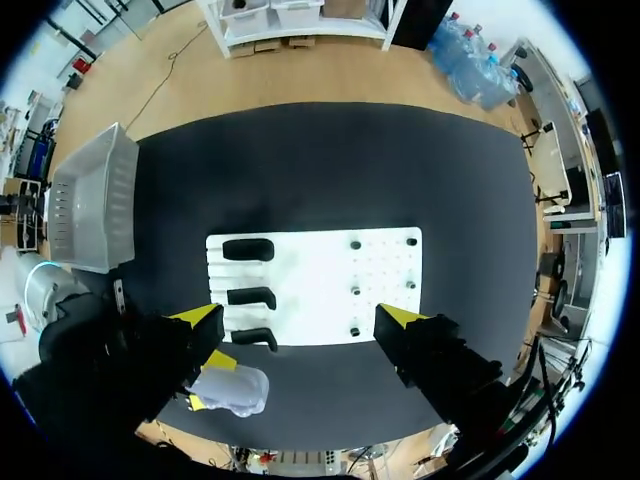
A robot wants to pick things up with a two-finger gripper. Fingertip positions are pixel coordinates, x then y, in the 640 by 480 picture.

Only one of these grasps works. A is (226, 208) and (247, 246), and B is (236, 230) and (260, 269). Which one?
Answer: B

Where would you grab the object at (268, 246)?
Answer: [[251, 230], [252, 267]]

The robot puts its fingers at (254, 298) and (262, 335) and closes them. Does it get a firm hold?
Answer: No

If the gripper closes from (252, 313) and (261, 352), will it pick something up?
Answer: Yes

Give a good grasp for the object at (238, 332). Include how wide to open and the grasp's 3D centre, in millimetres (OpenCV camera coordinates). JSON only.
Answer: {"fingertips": [[255, 320], [259, 346]], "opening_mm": 41, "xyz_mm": [-67, 137, 257]}

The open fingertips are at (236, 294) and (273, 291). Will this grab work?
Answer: No

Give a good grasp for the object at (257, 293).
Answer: [[253, 279], [256, 309]]

